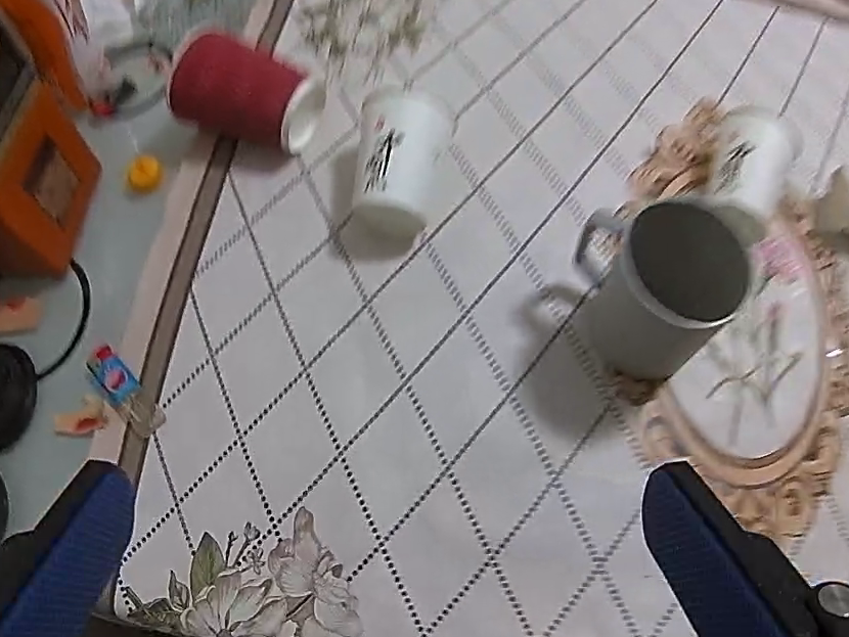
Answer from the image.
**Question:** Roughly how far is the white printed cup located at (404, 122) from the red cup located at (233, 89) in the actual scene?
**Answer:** roughly 0.140 m

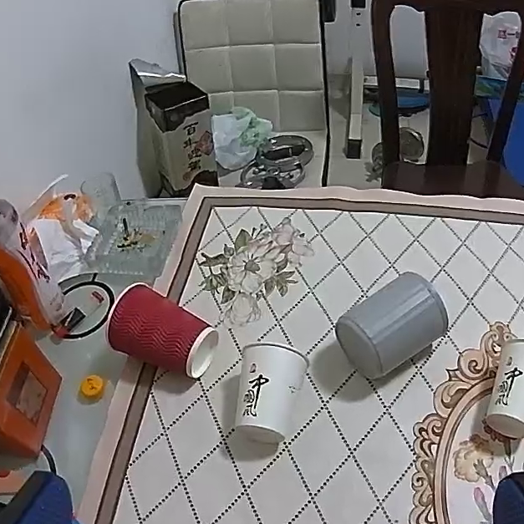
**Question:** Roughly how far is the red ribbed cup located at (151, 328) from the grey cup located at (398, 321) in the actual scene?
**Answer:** roughly 0.269 m

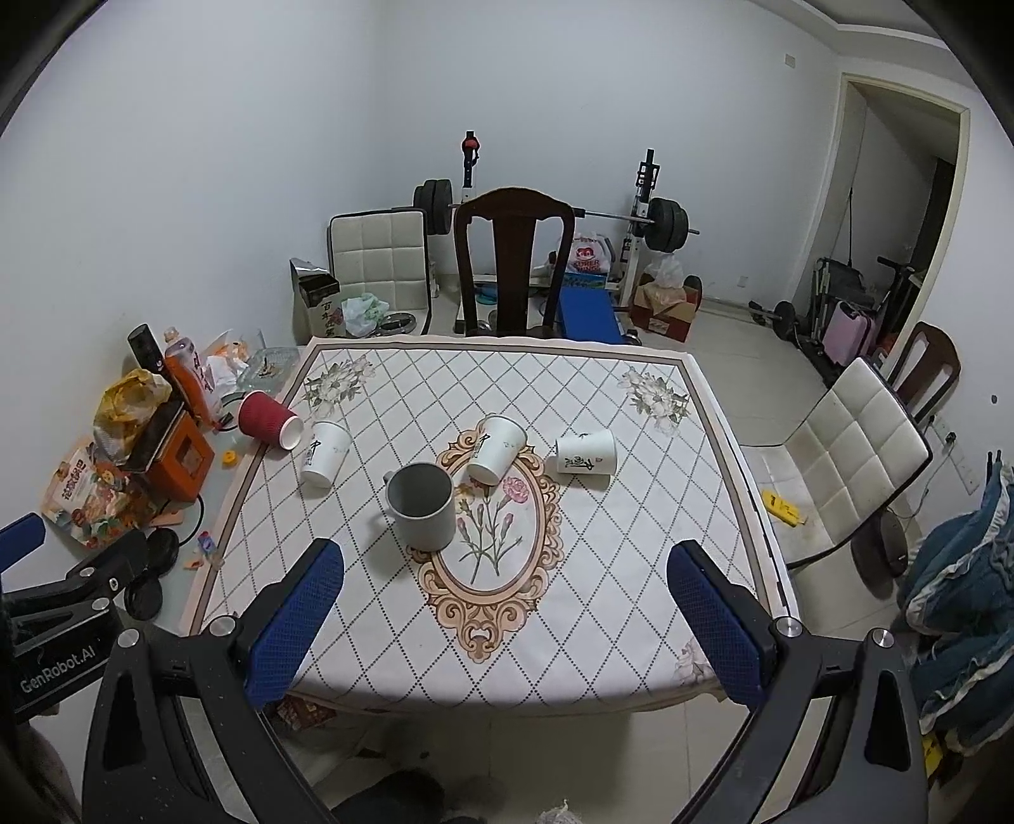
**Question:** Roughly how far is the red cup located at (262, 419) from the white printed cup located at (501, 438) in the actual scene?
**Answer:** roughly 0.419 m

